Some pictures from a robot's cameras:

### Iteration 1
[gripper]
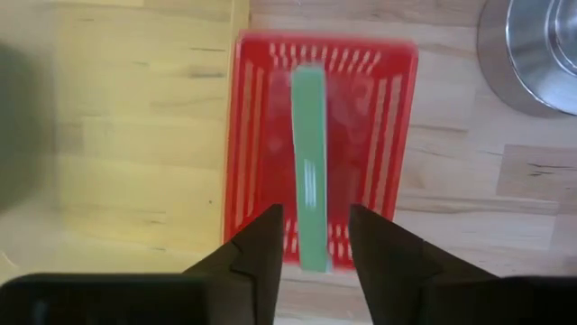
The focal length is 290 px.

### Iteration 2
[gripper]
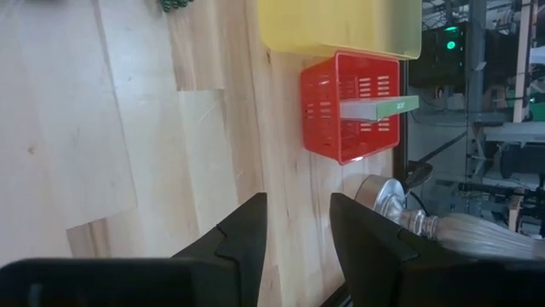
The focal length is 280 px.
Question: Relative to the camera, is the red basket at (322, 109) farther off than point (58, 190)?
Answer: Yes

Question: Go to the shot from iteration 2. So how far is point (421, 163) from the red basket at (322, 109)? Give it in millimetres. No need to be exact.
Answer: 371

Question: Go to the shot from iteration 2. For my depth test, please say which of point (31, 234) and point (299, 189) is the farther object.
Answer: point (299, 189)

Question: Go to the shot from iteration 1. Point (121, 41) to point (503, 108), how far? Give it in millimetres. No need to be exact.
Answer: 322

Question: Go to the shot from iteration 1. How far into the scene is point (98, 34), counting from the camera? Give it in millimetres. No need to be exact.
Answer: 248

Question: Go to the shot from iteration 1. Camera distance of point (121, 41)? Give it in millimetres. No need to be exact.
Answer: 247

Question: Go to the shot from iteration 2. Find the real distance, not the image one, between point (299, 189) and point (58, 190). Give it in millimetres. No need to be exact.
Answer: 228

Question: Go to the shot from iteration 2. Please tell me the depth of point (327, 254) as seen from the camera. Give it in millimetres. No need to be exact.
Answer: 379

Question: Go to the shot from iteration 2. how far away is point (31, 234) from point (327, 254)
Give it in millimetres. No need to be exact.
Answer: 321

